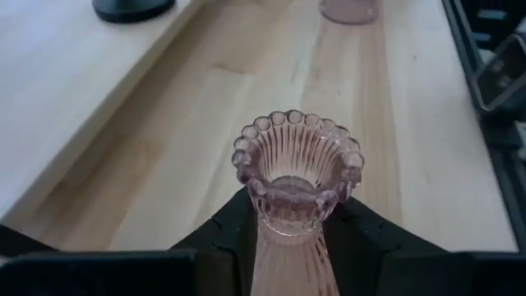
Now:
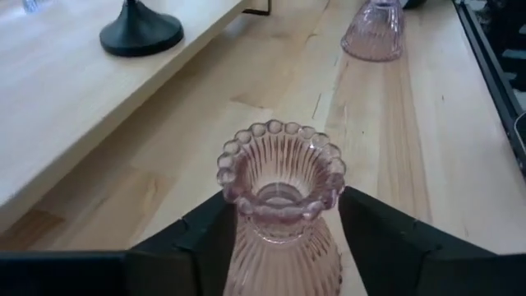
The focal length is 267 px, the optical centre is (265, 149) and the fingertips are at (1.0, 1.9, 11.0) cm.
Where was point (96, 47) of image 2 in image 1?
[90, 13]
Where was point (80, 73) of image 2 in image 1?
[77, 41]
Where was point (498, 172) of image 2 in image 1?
[459, 123]
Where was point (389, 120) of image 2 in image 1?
[364, 80]
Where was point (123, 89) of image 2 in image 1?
[120, 56]
